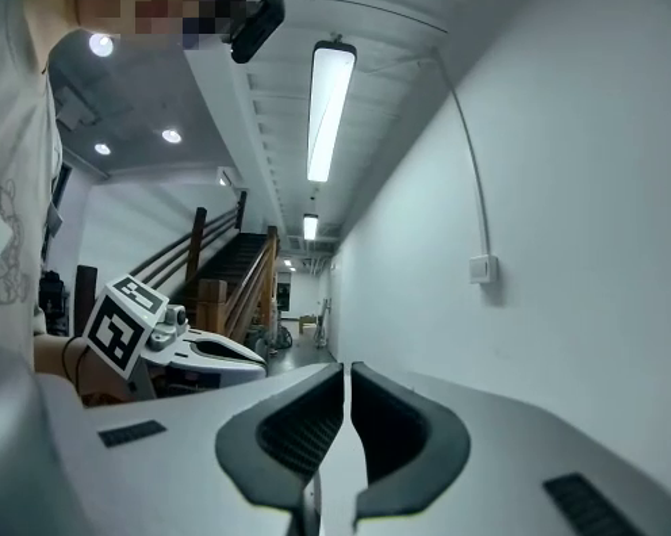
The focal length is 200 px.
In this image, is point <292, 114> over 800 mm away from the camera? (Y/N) Y
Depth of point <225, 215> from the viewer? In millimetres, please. 4606 mm
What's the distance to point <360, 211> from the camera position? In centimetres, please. 247.8 cm
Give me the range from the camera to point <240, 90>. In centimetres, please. 99.5 cm
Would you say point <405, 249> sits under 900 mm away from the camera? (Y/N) N
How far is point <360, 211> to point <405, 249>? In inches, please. 54.4 in
